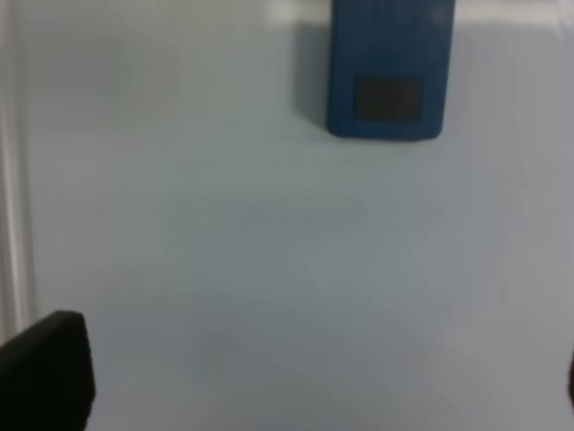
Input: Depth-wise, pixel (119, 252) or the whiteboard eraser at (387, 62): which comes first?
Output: the whiteboard eraser at (387, 62)
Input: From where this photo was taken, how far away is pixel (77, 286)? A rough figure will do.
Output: 13 inches
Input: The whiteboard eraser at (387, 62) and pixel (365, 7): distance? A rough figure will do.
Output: 1 inch
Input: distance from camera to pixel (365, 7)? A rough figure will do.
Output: 11 inches
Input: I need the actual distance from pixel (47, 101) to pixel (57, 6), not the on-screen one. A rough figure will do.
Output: 2 inches
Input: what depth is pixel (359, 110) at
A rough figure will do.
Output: 11 inches
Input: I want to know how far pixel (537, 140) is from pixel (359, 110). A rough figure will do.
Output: 4 inches
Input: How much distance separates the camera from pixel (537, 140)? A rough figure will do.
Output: 12 inches
